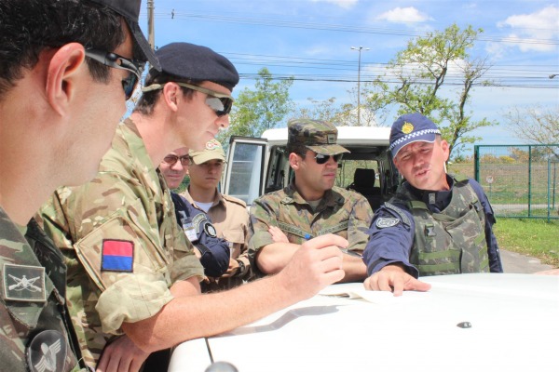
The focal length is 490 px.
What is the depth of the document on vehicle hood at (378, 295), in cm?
165.4
